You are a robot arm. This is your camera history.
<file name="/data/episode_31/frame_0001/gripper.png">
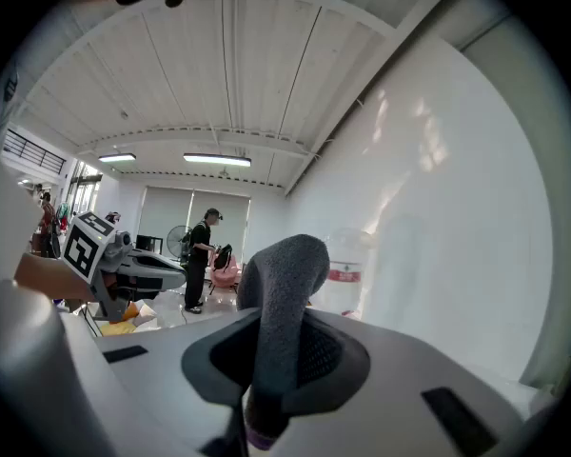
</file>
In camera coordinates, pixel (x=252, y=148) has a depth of 2.52 meters.
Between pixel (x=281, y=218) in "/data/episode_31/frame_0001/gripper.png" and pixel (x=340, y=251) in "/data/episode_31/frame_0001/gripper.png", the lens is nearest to pixel (x=340, y=251) in "/data/episode_31/frame_0001/gripper.png".
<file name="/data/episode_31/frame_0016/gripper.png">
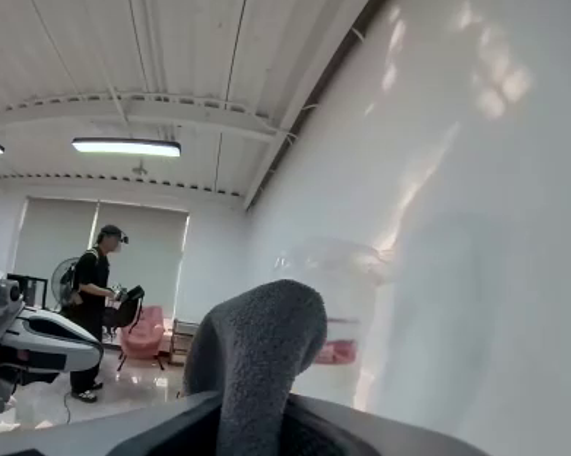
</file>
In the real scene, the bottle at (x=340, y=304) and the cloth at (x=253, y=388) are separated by 0.42 meters, point to point.
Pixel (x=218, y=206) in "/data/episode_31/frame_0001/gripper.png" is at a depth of 3.93 meters.
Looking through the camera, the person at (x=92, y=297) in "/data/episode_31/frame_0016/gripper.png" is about 1.41 meters away.
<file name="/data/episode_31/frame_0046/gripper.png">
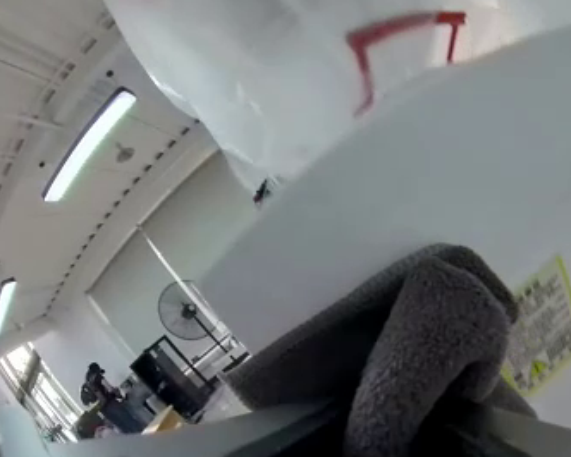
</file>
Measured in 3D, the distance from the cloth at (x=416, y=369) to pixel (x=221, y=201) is 4.01 meters.
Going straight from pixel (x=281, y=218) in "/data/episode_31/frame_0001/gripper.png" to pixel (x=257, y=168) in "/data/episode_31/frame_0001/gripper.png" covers 1.55 meters.
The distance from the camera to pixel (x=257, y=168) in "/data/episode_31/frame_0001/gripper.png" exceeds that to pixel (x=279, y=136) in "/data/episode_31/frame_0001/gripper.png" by 1.04 meters.
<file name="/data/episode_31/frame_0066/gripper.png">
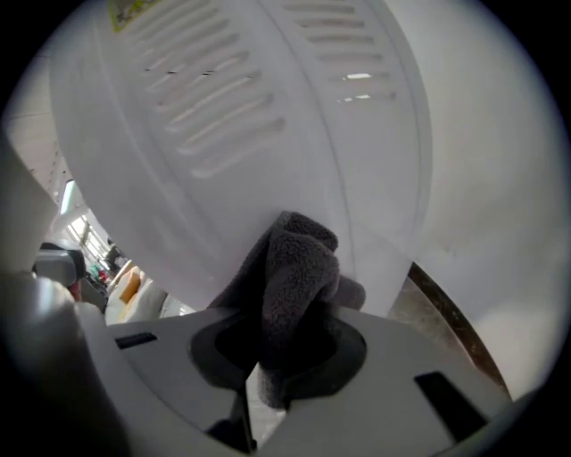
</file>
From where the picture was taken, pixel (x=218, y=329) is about 0.06 meters away.
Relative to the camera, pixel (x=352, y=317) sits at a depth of 0.07 meters.
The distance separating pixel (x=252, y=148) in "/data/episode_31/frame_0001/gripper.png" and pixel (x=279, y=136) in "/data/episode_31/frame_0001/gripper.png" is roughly 0.62 meters.
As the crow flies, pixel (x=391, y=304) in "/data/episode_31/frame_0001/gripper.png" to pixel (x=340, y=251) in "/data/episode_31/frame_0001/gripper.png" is 0.49 meters.
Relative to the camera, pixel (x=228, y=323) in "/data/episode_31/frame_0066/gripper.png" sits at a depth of 0.06 meters.
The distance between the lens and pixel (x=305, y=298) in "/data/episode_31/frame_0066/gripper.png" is 0.08 meters.
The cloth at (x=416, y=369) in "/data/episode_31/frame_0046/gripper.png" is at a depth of 0.06 meters.
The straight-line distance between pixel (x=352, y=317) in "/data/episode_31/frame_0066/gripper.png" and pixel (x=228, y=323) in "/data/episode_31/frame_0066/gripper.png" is 0.07 meters.
